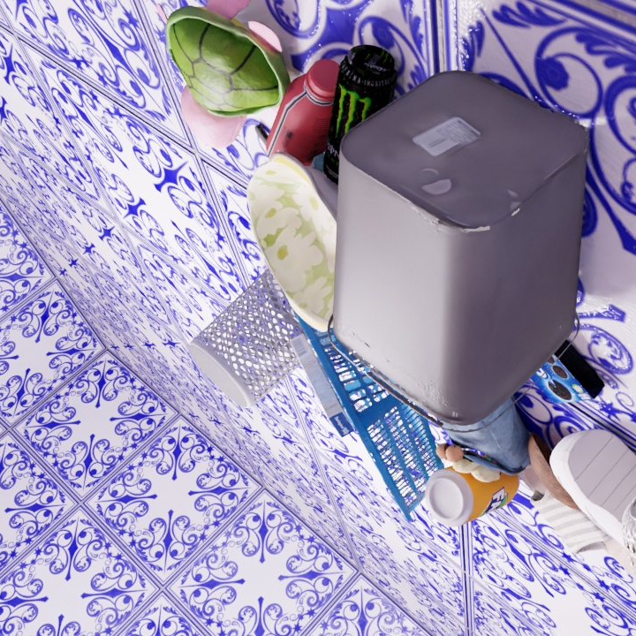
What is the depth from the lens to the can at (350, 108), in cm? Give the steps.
Opposite edges: (359, 44), (335, 183)
Actual span across the line of sight ≈ 13.2 cm
Span in the image = √((359 - 335)² + (183 - 44)²) = 141 px
Focal length ≈ 810 px
Distance = focal length · actual span / span in the image = 810 · 13.2 / 141 = 75.8 cm
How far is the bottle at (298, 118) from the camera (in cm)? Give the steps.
Opposite edges: (325, 58), (301, 163)
Actual span across the line of sight ≈ 11.1 cm
Span in the image = √((325 - 301)² + (163 - 58)²) = 108 px
Distance = focal length · actual span / span in the image = 810 · 11.1 / 108 = 83.2 cm
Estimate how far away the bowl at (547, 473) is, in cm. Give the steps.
Opposite edges: (533, 434), (569, 507)
Actual span across the line of sight ≈ 10.2 cm
Span in the image = √((569 - 533)² + (507 - 434)²) = 81 px
Distance = focal length · actual span / span in the image = 810 · 10.2 / 81 = 102.0 cm
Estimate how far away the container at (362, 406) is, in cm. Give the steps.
Opposite edges: (299, 319), (422, 500)
Actual span across the line of sight ≈ 29.8 cm
Span in the image = √((422 - 299)² + (500 - 319)²) = 219 px
Distance = focal length · actual span / span in the image = 810 · 29.8 / 219 = 110.2 cm
